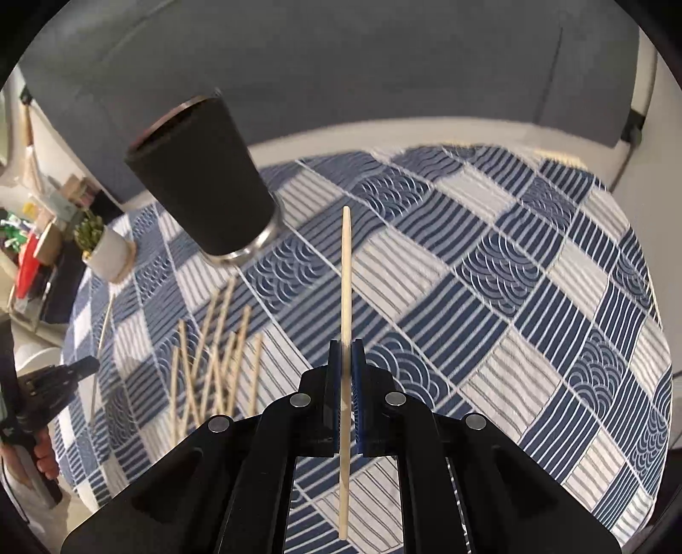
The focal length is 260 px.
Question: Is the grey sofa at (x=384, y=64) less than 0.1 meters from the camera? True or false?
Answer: false

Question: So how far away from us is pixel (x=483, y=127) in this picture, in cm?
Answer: 32.6 centimeters

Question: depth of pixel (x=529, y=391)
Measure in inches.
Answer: 6.3 inches

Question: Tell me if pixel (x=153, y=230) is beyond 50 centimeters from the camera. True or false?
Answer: false

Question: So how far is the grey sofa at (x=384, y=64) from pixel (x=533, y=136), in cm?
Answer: 28.7 centimeters

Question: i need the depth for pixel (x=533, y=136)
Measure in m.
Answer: 0.311 meters

